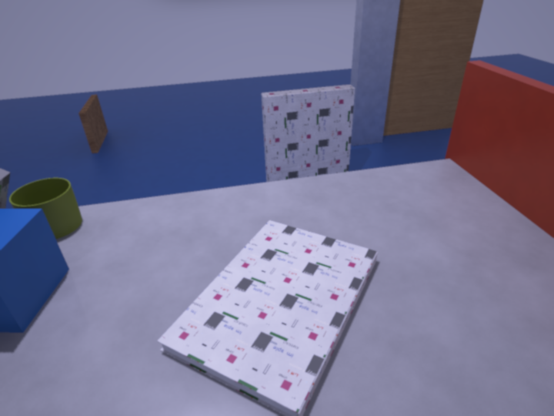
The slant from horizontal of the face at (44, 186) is 89°.
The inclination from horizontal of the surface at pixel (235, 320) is 0°.
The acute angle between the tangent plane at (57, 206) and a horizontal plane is 89°.
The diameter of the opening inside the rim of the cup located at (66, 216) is 65 millimetres.
